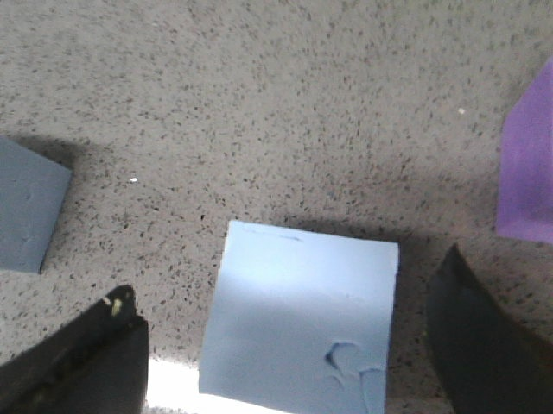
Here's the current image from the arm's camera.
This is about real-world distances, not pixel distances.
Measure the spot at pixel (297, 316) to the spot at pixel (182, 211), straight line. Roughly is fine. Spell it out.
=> ten centimetres
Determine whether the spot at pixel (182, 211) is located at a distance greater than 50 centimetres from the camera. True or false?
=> false
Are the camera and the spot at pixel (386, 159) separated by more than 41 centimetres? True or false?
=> false
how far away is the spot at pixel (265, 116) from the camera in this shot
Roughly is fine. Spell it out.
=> twenty-three centimetres
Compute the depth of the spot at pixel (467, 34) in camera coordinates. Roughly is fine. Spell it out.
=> twenty-two centimetres
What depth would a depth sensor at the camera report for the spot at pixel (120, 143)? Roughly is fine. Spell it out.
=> twenty-four centimetres
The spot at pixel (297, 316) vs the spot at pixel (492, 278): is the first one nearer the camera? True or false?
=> true
